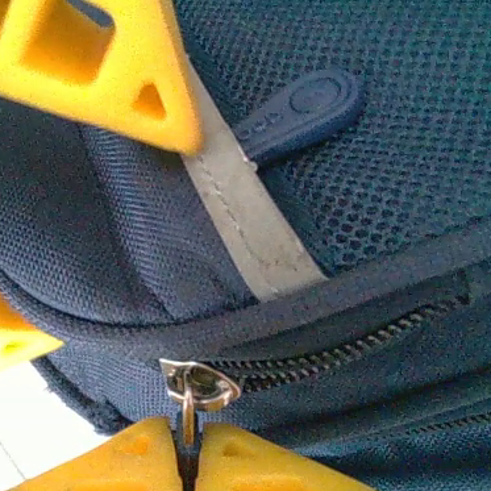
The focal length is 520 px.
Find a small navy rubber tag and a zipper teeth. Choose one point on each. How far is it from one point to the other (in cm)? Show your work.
Small navy rubber tag: at (323, 104), depth ~ 8.1 cm
Zipper teeth: at (254, 374), depth ~ 8.0 cm
Offset across the image ~ 4.3 cm
Depth offset = 8.1 - 8.0 = 0.1 cm
Distance = sqrt(offset across the image**2 + depth offset**2) = sqrt(4.3**2 + 0.1**2) = 4.3 cm
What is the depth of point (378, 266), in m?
0.071
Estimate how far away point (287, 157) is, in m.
0.082
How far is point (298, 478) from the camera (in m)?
0.070
